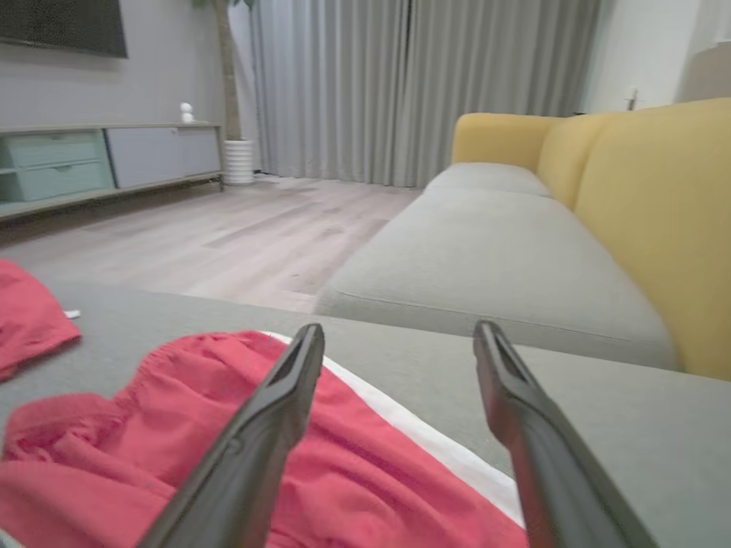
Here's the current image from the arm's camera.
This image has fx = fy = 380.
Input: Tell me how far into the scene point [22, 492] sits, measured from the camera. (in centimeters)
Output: 17.1 centimeters, roughly.
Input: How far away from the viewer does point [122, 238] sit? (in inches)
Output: That's 76.2 inches.
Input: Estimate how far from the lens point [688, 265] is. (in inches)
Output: Maybe 21.5 inches.
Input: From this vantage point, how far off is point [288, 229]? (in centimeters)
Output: Somewhere near 216.9 centimeters.
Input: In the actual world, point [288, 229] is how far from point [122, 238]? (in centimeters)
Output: 79.9 centimeters
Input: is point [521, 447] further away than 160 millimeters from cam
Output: no
